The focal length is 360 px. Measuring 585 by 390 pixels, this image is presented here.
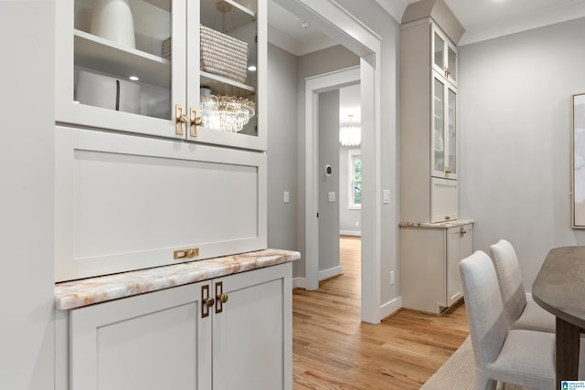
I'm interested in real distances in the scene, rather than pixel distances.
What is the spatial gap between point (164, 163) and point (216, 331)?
24.6 inches

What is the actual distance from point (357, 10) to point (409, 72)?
0.87 metres

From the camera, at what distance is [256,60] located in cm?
163

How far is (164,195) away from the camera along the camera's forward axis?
50.6 inches

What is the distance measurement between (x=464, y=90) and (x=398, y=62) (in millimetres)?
1031

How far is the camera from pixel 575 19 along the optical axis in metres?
3.37

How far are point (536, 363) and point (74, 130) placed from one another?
1.77 metres

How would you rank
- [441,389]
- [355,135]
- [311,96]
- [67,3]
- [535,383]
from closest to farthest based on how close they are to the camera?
[67,3] → [535,383] → [441,389] → [311,96] → [355,135]

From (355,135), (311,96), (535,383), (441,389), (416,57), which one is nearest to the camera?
(535,383)

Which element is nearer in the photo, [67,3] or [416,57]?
[67,3]

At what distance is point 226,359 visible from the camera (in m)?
1.31

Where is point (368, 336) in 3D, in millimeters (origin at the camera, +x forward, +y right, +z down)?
(2783, 593, 1101)

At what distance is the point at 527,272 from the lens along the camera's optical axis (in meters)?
3.62

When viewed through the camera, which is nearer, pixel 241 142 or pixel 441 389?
pixel 241 142

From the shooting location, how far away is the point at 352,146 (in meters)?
10.1

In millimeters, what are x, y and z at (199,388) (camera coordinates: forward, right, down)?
(1210, -314, 655)

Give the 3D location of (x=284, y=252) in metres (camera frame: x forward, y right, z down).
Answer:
(1.61, -0.03, 0.26)

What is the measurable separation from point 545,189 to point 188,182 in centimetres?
359

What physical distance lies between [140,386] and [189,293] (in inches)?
11.6

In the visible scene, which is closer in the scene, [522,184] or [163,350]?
[163,350]

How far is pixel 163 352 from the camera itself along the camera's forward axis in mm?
1122

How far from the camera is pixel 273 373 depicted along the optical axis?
1506 mm

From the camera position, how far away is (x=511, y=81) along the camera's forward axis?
145 inches
